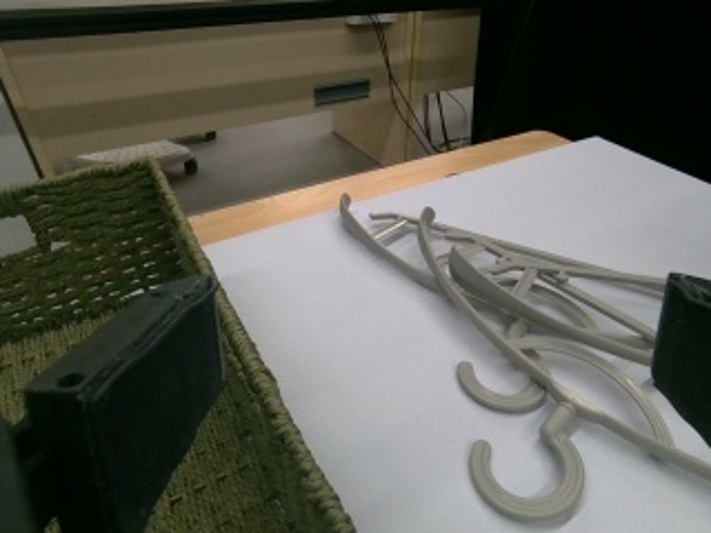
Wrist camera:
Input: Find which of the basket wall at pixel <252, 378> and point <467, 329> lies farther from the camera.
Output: point <467, 329>
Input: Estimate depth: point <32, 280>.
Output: 35.0 cm
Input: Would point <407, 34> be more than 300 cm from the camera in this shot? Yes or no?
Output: no
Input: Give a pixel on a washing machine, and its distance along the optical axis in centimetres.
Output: not in this picture
